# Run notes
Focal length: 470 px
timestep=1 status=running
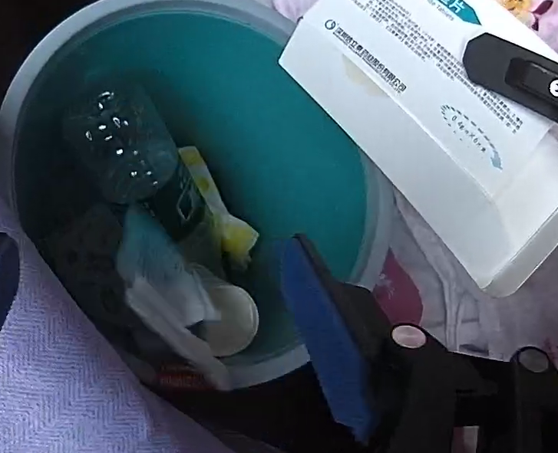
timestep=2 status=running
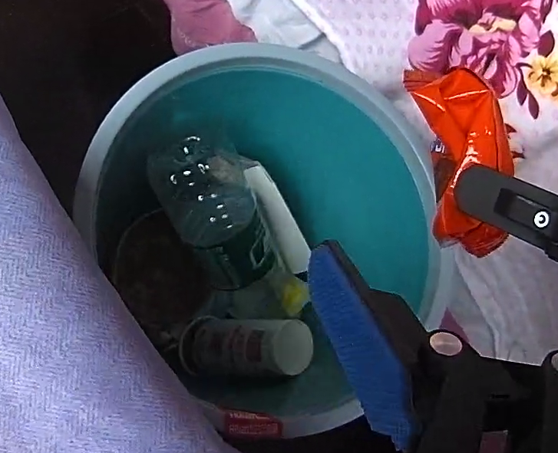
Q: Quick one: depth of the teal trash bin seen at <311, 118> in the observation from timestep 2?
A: ~0.341 m
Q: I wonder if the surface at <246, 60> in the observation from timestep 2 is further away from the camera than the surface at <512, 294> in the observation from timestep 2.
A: No
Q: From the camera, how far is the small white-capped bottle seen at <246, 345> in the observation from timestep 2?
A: ~0.324 m
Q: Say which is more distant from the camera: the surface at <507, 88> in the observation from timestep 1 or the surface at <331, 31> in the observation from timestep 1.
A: The surface at <331, 31> in the observation from timestep 1
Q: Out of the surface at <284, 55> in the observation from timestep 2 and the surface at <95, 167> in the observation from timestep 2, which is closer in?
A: The surface at <95, 167> in the observation from timestep 2
